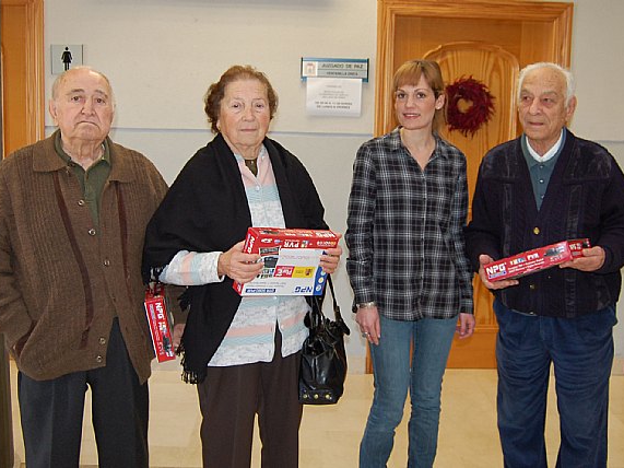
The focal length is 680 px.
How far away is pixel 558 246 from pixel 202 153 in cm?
117

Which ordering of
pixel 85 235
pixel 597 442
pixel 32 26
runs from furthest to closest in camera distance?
pixel 32 26
pixel 597 442
pixel 85 235

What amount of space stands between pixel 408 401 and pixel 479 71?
6.81 feet

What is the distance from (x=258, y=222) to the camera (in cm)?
206

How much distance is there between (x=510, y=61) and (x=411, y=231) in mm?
2402

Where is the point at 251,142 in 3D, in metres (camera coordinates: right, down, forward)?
(-0.18, -0.28, 2.09)

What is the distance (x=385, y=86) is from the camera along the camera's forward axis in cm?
412

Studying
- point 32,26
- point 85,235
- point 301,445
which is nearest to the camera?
point 85,235

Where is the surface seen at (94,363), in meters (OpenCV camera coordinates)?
(-0.65, 0.39, 2.03)

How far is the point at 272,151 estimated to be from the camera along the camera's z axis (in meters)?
2.19

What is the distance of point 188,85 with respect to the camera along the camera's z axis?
4.06 metres

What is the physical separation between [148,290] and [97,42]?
2.32m

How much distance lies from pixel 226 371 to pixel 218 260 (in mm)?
345

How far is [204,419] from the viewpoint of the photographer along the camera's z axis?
6.87ft

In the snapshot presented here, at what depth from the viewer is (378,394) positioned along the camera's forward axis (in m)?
2.48

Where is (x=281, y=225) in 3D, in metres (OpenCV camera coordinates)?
(-0.09, -0.03, 2.09)

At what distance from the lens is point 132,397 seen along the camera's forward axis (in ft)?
6.92

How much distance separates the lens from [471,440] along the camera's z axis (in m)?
3.38

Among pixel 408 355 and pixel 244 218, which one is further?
pixel 408 355

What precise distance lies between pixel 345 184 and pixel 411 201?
1882mm

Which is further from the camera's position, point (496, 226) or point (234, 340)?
point (496, 226)

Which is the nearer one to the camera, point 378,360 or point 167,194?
point 167,194

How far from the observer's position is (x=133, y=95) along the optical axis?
405 cm
